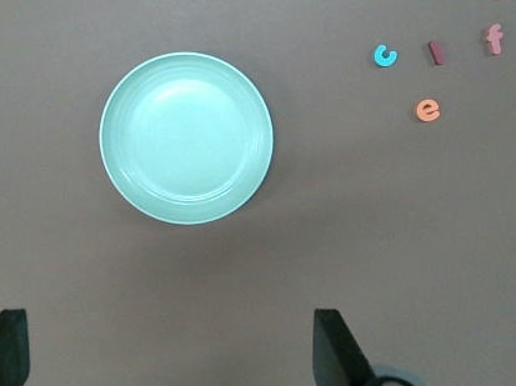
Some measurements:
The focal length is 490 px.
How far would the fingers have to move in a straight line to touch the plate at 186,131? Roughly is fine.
41 centimeters

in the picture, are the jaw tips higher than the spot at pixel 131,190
no

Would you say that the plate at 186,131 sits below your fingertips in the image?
no

